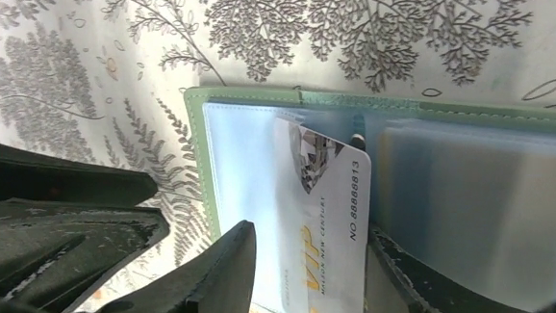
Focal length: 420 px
Query: In image terms, is the sage-green card holder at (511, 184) left of the end effector?
Result: No.
Query: Work out how far the gripper fingertips are from the pale VIP card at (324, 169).
Result: Approximately 1.1 inches.
